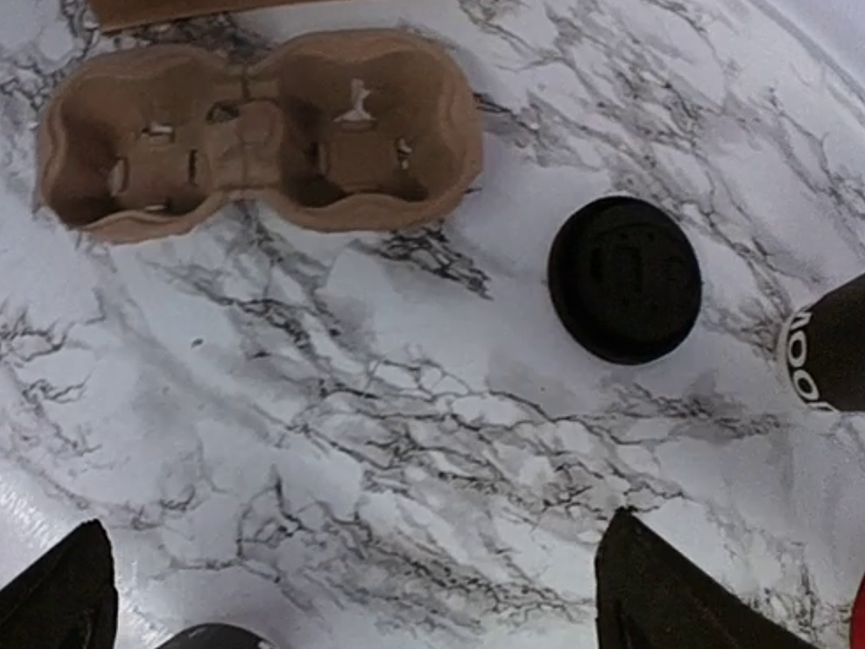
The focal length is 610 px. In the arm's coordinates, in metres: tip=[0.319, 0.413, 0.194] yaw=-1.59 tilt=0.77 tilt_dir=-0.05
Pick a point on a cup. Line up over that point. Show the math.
Cup: at (851, 351)
Where the gripper would land: (344, 488)
Gap right in the image ≈ 0.241 m
Gap up in the image ≈ 0.040 m
Image right, in the arm's axes = (cos(yaw), sin(yaw)) = (cos(-1.59), sin(-1.59)) = (-0.019, -1.000)
Image up, in the arm's axes = (-sin(yaw), cos(yaw)) = (1.000, -0.019)
Move = gap right × image right + gap up × image up = 0.241 × (-0.019, -1.000) + 0.040 × (1.000, -0.019) = (0.035, -0.242) m
Goal = tip + move = (0.319, 0.413) + (0.035, -0.242) = (0.354, 0.171) m
Length of the move = √(0.035² + (-0.242)²) = 0.245 m
Lined up to begin with (within 0.02 m)? 0.245 ≥ 0.02, so no
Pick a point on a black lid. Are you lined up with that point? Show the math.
Black lid: at (624, 276)
Where the gripper would land: (344, 488)
Gap right in the image ≈ 0.140 m
Gap up in the image ≈ 0.095 m
Image right, in the arm's axes = (cos(yaw), sin(yaw)) = (cos(-1.59), sin(-1.59)) = (-0.019, -1.000)
Image up, in the arm's axes = (-sin(yaw), cos(yaw)) = (1.000, -0.019)
Move = gap right × image right + gap up × image up = 0.140 × (-0.019, -1.000) + 0.095 × (1.000, -0.019) = (0.092, -0.142) m
Goal = tip + move = (0.319, 0.413) + (0.092, -0.142) = (0.411, 0.271) m
Length of the move = √(0.092² + (-0.142)²) = 0.169 m
Lined up (within 0.02 m)? 0.169 ≥ 0.02, so no
